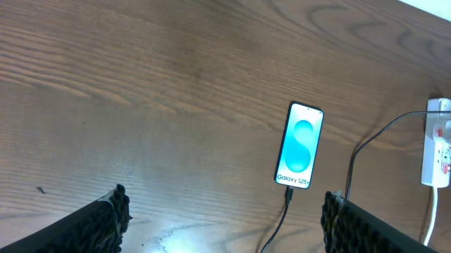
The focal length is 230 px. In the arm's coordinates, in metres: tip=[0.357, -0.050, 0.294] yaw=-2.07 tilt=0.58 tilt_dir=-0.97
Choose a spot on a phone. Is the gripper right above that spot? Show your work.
Phone: at (301, 145)
Where the gripper would land: (174, 156)
Error right in the picture ≈ 0.236 m
Error up in the picture ≈ 0.020 m
Picture right, in the arm's axes = (cos(yaw), sin(yaw)) = (cos(-2.07), sin(-2.07)) = (-0.479, -0.878)
Picture up, in the arm's axes = (-sin(yaw), cos(yaw)) = (0.878, -0.479)
Move = error right × picture right + error up × picture up = 0.236 × (-0.479, -0.878) + 0.020 × (0.878, -0.479) = (-0.095, -0.217) m
Goal = tip + move = (0.357, -0.050) + (-0.095, -0.217) = (0.262, -0.267) m
Distance to move = √((-0.095)² + (-0.217)²) = 0.237 m
Lined up (within 0.02 m)? 0.237 ≥ 0.02, so no
